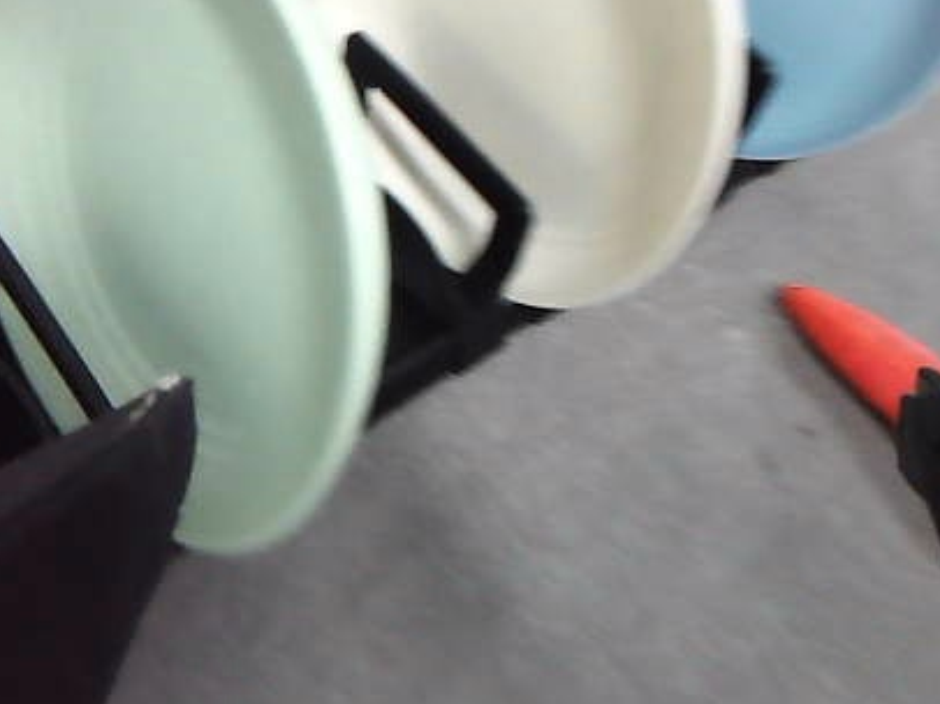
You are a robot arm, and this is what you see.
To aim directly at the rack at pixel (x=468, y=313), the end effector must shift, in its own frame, down.
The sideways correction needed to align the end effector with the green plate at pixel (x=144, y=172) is 13.0 centimetres to the left.
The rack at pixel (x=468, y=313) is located 26.8 centimetres from the end effector's fingertips.
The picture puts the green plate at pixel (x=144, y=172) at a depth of 33.6 centimetres.
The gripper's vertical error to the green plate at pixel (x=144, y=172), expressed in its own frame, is 3.9 centimetres down.
